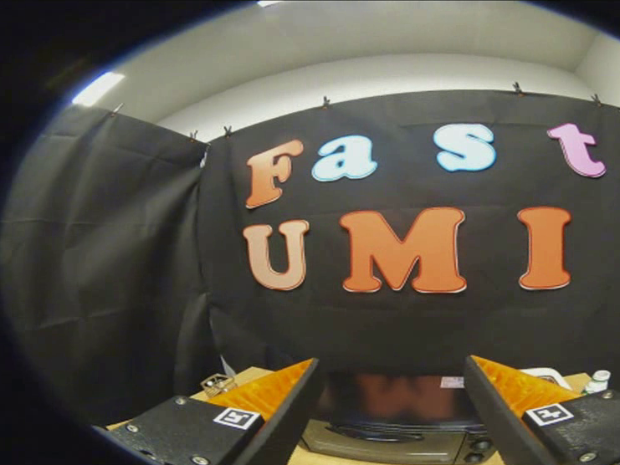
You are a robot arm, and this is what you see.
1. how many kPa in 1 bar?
100 kPa
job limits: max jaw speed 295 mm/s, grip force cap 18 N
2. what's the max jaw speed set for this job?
295 mm/s
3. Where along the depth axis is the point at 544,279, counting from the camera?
Approx. 50.8 cm.
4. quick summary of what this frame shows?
An open two-jaw gripper with orange inner pads faces a toaster oven on a light wood table, with black cloth behind it bearing colorful letters.
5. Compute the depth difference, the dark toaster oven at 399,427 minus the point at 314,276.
Approx. -53.1 cm.
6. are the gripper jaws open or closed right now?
Open, spread apart
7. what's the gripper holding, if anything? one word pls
Nothing
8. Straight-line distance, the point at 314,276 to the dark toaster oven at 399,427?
Approx. 57.9 cm.
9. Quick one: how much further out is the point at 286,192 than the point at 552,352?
Approx. 47.5 cm.
